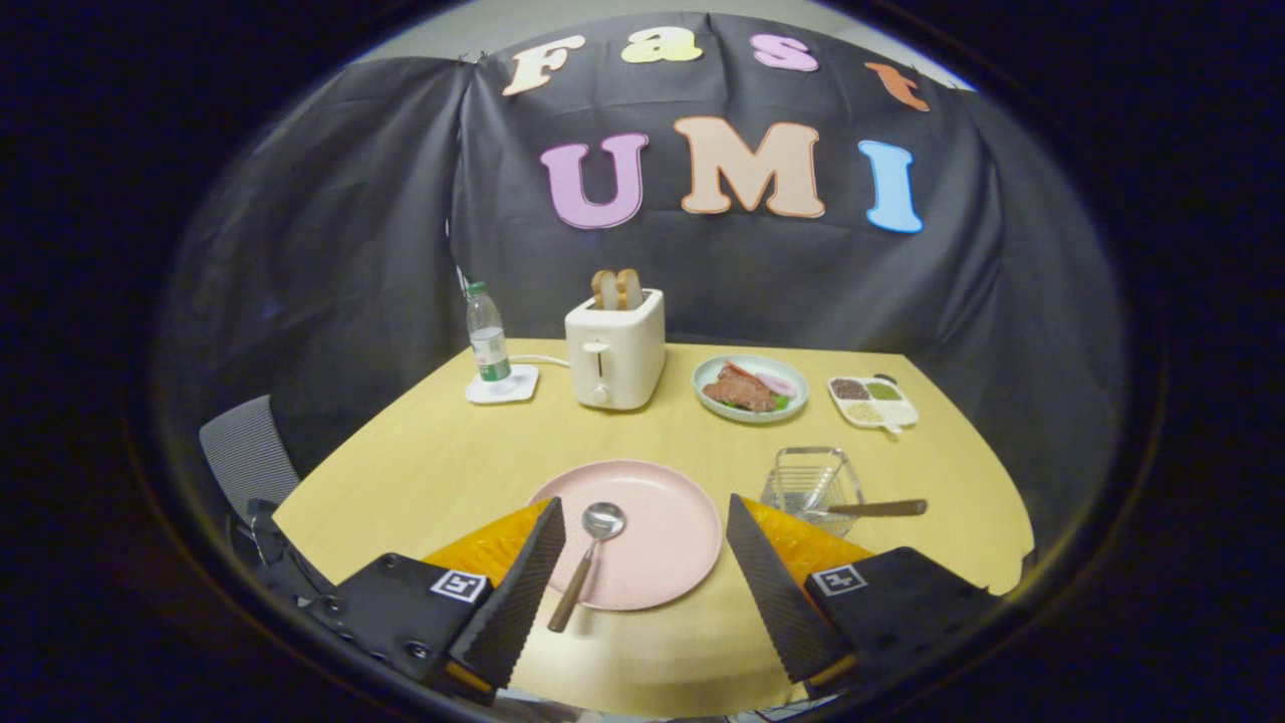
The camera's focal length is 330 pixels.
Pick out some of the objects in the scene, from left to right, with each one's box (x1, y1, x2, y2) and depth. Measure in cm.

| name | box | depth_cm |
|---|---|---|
| white square coaster | [465, 365, 539, 405] | 61.9 |
| clear plastic bottle | [467, 281, 511, 382] | 52.4 |
| pink plate | [531, 460, 722, 611] | 30.2 |
| colorful decorative letter | [540, 134, 649, 229] | 75.7 |
| spoon with wooden handle | [548, 502, 625, 633] | 31.7 |
| white toaster | [565, 289, 666, 410] | 48.2 |
| bread slice | [591, 270, 618, 310] | 54.9 |
| bread slice | [616, 268, 644, 310] | 54.5 |
| colorful decorative letter | [675, 116, 825, 218] | 57.6 |
| plate of meat | [693, 354, 808, 424] | 51.5 |
| wire basket | [760, 447, 865, 537] | 30.9 |
| white divided sauce dish | [826, 377, 919, 435] | 44.0 |

